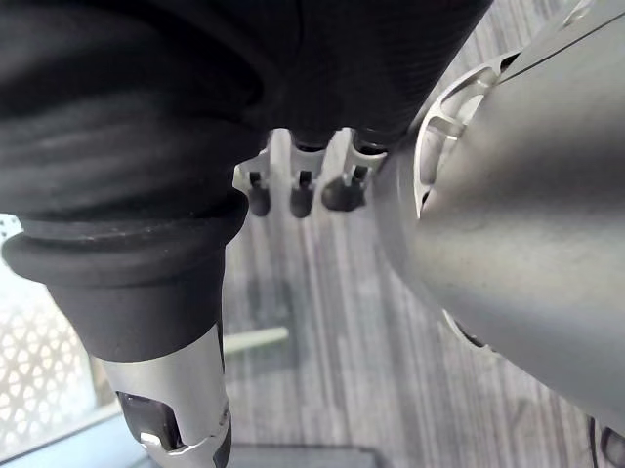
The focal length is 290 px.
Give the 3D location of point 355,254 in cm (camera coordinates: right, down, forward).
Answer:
(10.9, 2.2, 62.9)

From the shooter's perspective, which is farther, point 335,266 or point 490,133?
point 335,266

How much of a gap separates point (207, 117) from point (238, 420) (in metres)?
0.806

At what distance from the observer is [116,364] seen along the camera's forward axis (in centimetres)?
6.4

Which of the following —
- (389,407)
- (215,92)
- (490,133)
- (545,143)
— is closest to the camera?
(215,92)

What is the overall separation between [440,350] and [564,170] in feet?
1.933

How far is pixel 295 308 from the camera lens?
67.0 centimetres

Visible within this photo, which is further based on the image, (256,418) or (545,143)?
(256,418)

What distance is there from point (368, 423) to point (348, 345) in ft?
0.520

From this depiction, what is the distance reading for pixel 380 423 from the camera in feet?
1.961

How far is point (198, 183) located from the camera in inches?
2.16

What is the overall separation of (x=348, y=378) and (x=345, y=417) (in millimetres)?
82

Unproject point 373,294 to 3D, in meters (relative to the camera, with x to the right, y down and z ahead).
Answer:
(0.143, 0.104, 0.614)

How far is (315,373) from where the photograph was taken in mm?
648

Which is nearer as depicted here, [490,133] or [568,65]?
[568,65]

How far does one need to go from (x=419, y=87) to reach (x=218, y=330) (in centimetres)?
8.5

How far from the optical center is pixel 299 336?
2.178 ft

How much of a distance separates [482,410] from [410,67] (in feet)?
2.138

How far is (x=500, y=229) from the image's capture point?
0.071 metres

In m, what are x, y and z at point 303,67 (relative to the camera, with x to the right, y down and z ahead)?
(0.000, -0.037, 0.063)

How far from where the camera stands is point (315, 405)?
2.115ft

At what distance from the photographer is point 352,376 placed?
0.621 m

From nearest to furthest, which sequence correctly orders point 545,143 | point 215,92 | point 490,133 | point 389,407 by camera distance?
point 215,92 < point 545,143 < point 490,133 < point 389,407
